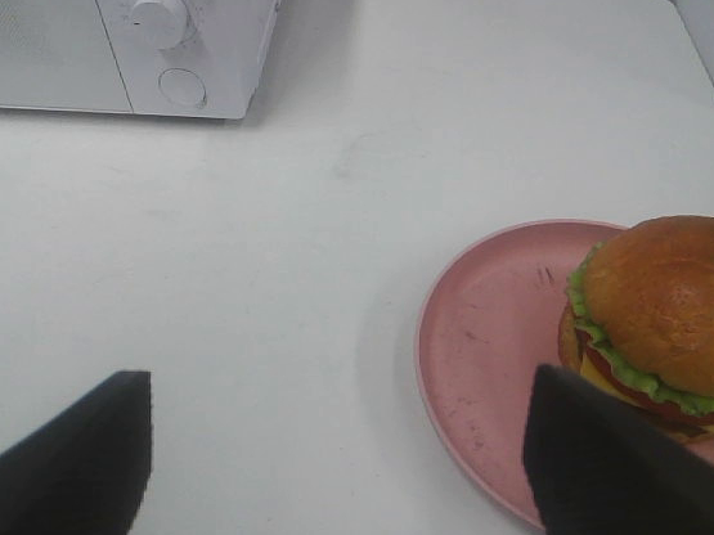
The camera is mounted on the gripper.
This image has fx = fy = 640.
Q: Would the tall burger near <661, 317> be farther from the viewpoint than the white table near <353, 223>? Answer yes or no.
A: No.
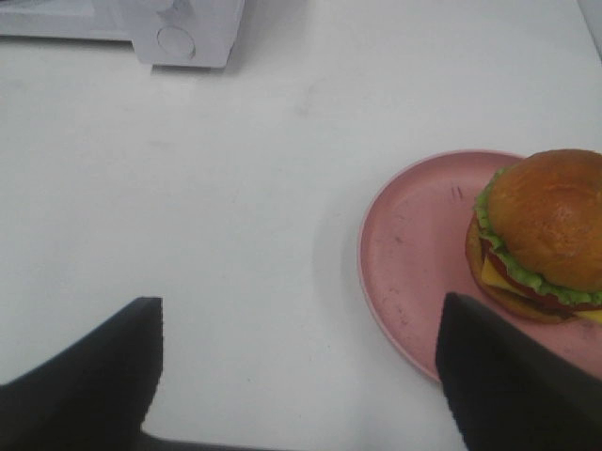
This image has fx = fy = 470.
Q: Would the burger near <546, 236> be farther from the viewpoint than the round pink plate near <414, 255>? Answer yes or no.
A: No.
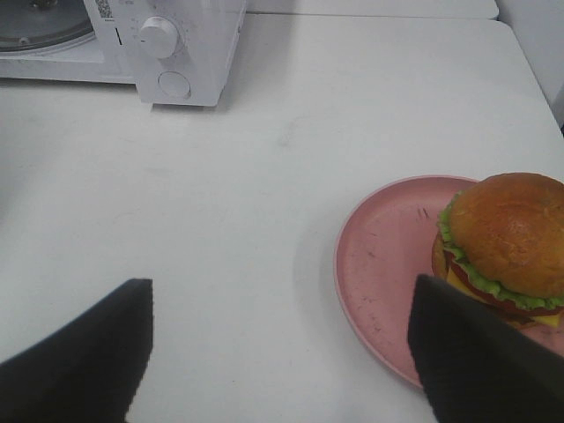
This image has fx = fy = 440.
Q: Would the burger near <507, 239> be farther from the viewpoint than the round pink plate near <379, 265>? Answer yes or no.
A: No.
